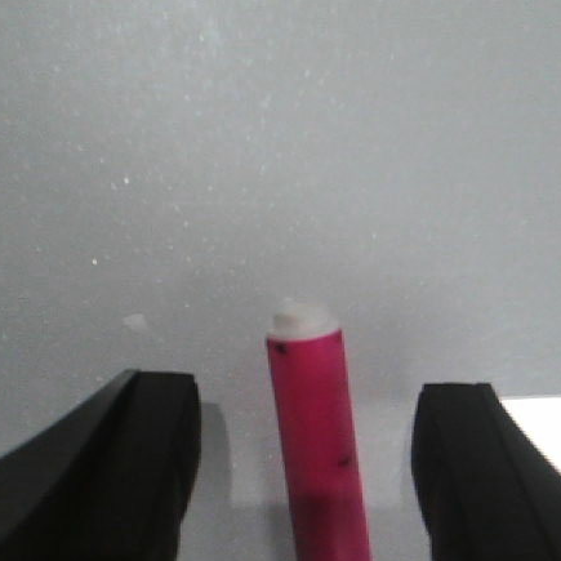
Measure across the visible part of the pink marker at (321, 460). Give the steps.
Actual span ≈ 1.5 cm
Edge pixels: (285, 466), (357, 456)
Span in the image = √((357 - 285)² + (466 - 456)²) = 73 px
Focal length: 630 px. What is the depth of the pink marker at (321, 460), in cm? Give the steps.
Distance from the camera = focal length × actual span / span in the image = 630 × 1.5 / 73 = 12.9 cm
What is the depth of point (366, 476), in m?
0.144
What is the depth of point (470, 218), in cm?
14.4
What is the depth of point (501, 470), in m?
0.089
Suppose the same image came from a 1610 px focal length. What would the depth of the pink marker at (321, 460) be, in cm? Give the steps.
Distance from the camera = focal length × actual span / span in the image = 1610 × 1.5 / 73 = 33.1 cm
